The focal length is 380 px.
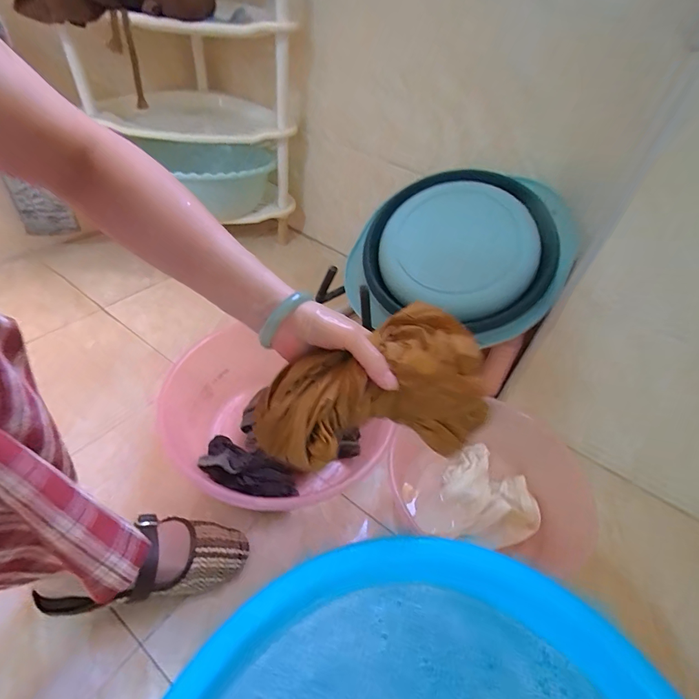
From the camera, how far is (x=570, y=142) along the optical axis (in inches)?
26.40

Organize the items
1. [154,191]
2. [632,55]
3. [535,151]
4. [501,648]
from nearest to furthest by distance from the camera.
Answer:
[154,191], [501,648], [632,55], [535,151]

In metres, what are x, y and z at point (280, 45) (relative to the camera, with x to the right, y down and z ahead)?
(-0.140, -0.612, 0.774)

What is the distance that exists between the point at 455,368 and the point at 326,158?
816 mm

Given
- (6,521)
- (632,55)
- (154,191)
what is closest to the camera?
(6,521)

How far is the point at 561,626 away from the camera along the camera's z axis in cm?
38.7

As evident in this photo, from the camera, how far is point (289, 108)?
0.977m

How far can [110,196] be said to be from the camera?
31.8cm

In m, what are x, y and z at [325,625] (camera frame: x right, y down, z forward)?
(-0.024, 0.275, 0.384)

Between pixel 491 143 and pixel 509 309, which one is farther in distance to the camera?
pixel 491 143

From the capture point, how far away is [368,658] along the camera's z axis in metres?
0.370

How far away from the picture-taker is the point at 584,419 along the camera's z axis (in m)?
0.704

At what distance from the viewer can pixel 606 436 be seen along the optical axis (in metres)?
0.692

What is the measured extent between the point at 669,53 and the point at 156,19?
0.828m

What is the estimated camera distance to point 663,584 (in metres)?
0.658

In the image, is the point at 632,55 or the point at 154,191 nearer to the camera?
the point at 154,191

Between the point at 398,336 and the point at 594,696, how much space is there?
0.391m

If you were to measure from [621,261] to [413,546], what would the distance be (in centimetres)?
47.0

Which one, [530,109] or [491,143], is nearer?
[530,109]

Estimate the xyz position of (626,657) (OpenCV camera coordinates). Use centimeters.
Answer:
(25.8, 28.6, 35.7)

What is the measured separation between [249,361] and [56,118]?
484 millimetres

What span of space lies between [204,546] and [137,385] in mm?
365

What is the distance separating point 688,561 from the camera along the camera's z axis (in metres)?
0.645
